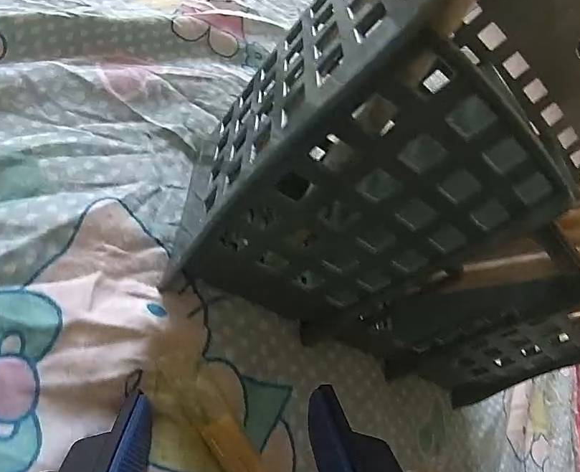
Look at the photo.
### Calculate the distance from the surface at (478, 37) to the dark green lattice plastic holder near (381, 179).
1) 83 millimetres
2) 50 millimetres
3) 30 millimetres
1

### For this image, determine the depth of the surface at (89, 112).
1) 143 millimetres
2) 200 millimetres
1

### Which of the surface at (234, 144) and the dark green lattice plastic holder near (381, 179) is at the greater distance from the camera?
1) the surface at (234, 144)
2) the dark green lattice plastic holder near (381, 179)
1

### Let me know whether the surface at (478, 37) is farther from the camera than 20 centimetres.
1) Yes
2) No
2

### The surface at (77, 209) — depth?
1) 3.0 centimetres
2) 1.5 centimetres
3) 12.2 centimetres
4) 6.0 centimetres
3

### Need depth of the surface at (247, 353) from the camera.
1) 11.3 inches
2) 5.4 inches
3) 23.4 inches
2

